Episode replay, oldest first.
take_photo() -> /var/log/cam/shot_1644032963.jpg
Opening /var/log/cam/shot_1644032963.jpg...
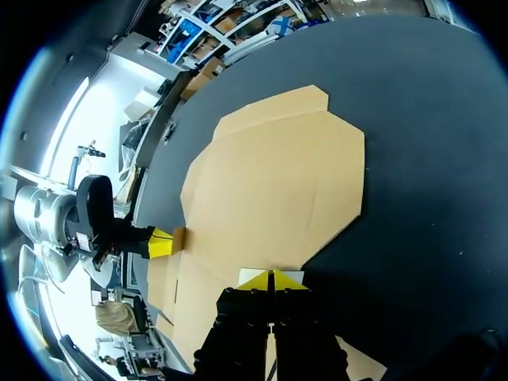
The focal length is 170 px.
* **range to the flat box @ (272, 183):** 15.4 centimetres
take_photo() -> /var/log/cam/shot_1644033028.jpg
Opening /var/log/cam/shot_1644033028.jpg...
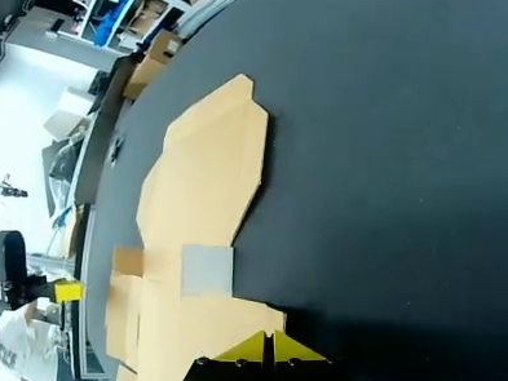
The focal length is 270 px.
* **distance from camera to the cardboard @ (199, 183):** 27.2 centimetres
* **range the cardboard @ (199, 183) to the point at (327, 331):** 19.0 centimetres
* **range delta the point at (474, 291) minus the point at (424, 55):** -4.9 centimetres
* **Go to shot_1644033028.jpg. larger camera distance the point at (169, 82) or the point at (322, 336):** the point at (169, 82)
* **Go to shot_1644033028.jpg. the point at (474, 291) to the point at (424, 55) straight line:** 13.9 centimetres
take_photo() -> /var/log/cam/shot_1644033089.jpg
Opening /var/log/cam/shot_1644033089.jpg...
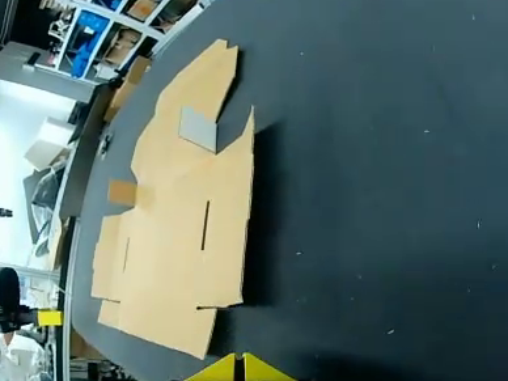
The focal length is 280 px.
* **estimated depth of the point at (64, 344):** 98.3 centimetres
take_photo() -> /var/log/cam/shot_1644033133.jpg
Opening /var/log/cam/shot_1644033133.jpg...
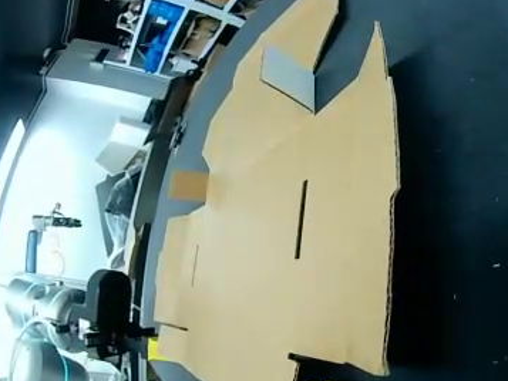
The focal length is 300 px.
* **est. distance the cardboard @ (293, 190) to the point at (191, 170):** 35.2 centimetres
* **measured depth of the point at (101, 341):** 29.9 centimetres
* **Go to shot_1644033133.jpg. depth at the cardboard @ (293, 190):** 17.3 centimetres
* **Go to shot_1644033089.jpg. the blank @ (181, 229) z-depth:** 25.9 centimetres
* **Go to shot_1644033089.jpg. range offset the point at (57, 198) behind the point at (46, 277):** 135.4 centimetres
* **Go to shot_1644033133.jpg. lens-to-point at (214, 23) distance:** 282.0 centimetres
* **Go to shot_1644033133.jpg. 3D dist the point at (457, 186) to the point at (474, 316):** 4.2 centimetres
